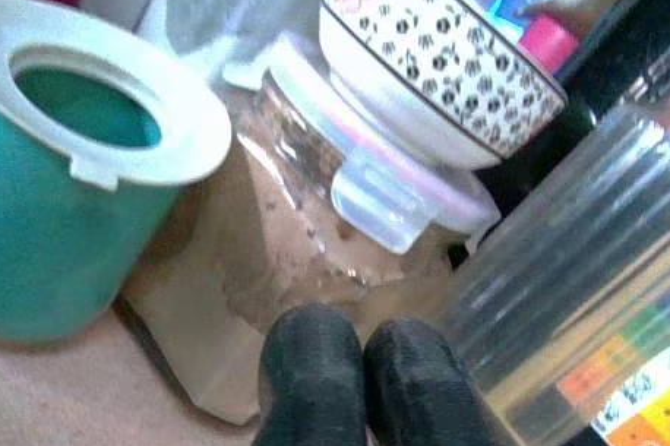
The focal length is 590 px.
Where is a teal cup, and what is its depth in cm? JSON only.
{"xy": [19, 217], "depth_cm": 18.2}
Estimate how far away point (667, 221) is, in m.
0.197
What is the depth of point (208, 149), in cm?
20.3
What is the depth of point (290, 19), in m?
0.227
